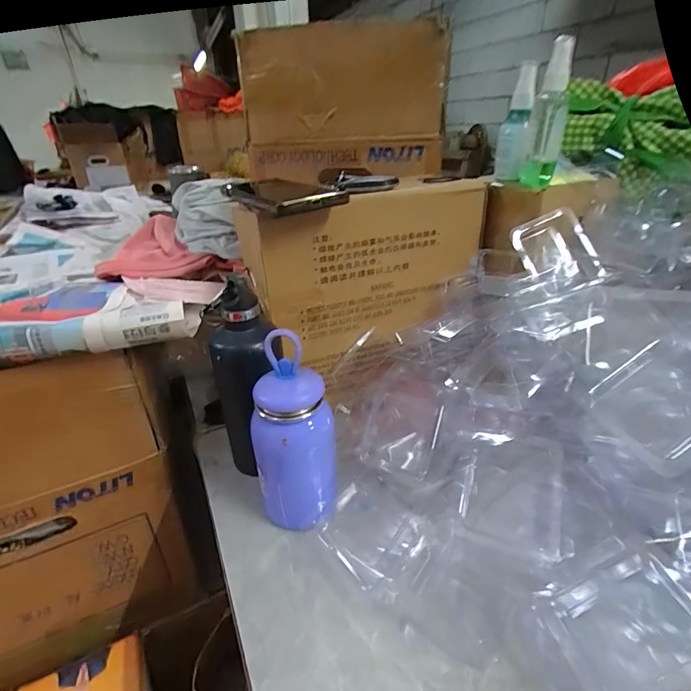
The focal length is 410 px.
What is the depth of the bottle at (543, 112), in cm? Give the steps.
Endpoints: (565, 34), (533, 190)
Physical span ~ 17.2 cm
Apparent span = sqrt((565 - 533)**2 + (190 - 34)**2) = 159 px
Distance from the camera = focal length * physical span / apparent span = 410 * 17.2 / 159 = 44.4 cm
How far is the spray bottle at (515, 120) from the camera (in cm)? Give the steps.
Endpoints: (528, 60), (502, 181)
Physical span ~ 14.4 cm
Apparent span = sqrt((528 - 502)**2 + (181 - 60)**2) = 124 px
Distance from the camera = focal length * physical span / apparent span = 410 * 14.4 / 124 = 47.6 cm
